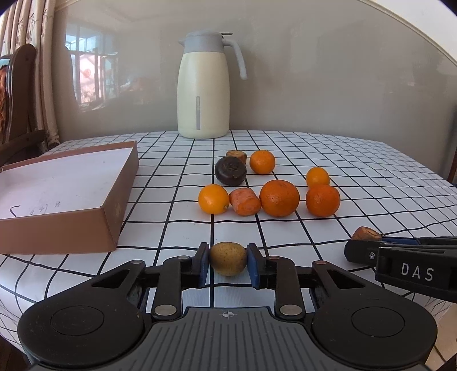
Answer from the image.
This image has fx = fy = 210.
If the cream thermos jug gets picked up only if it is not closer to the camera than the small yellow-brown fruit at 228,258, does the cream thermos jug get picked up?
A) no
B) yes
B
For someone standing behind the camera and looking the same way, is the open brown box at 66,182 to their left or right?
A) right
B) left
B
